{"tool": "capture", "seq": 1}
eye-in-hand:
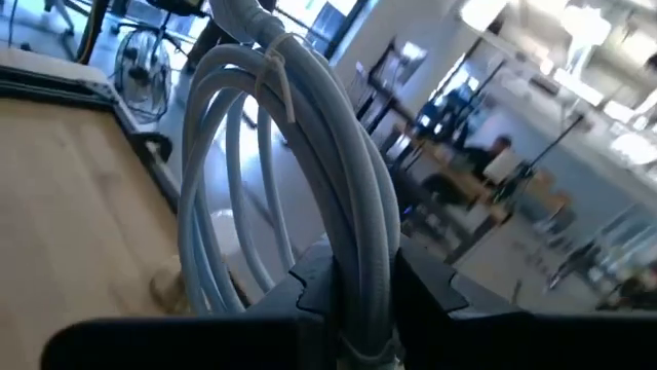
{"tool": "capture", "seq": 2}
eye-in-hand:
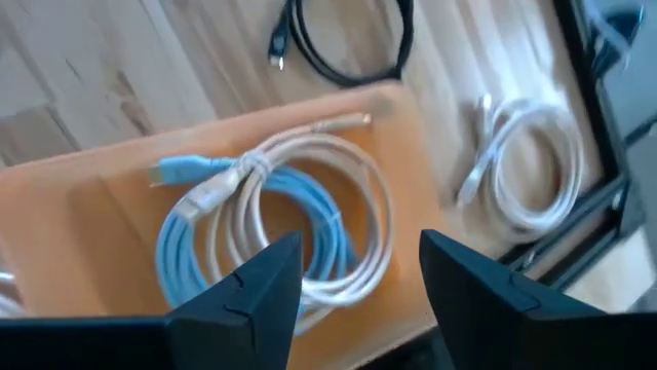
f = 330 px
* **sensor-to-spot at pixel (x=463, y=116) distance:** 35.2 cm.
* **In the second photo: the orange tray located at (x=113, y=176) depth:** 23.6 cm.
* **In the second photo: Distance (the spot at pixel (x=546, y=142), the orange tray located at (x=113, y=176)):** 44.8 cm.
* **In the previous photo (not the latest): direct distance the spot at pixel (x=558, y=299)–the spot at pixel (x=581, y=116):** 192.3 cm.
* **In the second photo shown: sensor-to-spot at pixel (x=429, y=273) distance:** 9.6 cm.
